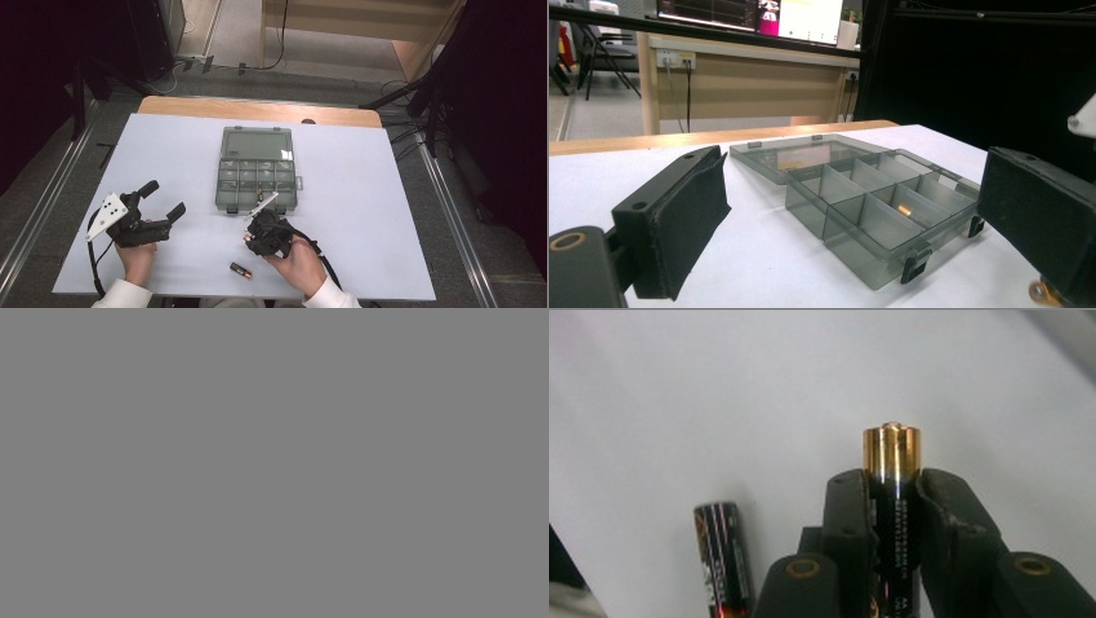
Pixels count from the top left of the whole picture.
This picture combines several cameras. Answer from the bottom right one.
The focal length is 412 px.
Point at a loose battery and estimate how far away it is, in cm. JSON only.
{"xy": [720, 564], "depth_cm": 13.1}
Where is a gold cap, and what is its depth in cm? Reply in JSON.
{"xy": [892, 452], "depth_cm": 9.3}
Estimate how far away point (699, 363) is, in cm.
15.1
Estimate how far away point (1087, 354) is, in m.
0.131
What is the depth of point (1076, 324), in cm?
13.2
